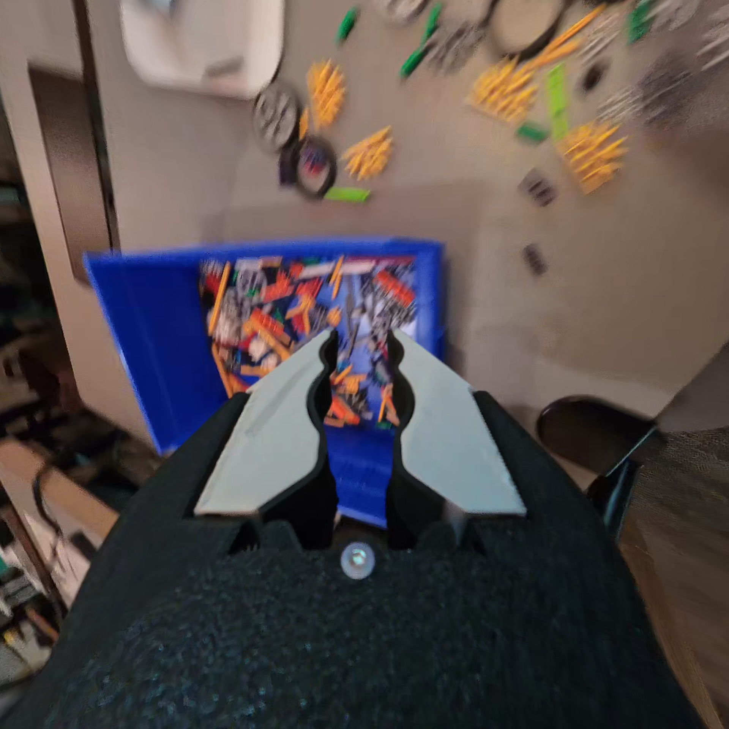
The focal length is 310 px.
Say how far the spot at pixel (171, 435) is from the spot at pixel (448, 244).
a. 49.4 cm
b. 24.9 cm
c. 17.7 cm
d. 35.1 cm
d.
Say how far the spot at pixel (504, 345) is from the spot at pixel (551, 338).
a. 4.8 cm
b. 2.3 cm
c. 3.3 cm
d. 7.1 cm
c.
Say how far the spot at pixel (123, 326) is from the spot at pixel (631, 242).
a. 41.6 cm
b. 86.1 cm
a.
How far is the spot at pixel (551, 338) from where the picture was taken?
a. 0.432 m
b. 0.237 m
b.
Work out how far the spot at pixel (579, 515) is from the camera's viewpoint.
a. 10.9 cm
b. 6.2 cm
b.
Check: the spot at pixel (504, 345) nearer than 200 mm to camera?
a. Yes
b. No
b.
